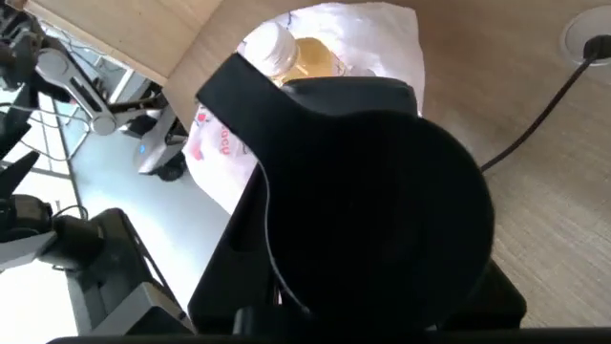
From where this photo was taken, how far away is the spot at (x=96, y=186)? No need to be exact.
approx. 228 cm

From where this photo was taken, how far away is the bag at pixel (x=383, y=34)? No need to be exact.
approx. 31 cm

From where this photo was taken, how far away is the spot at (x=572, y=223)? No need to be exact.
approx. 25 cm

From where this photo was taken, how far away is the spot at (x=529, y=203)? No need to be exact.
approx. 27 cm

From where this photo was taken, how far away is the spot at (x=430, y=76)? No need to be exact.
approx. 36 cm

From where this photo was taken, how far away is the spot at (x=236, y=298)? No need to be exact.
approx. 7 cm

